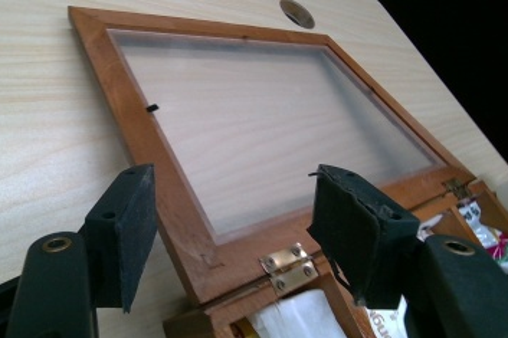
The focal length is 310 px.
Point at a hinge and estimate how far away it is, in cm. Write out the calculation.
Position in the image: (287, 263)
Opposite edges: (281, 251), (299, 287)
Size in pixels = √((299 - 281)² + (287 - 251)²) = 40 px
Actual size ≈ 1.6 cm
Distance from the camera = focal length · actual size / size in pixels = 310 · 1.6 / 40 = 12.4 cm
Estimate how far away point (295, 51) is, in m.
0.305
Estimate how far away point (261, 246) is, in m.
0.131
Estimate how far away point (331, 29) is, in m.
0.383
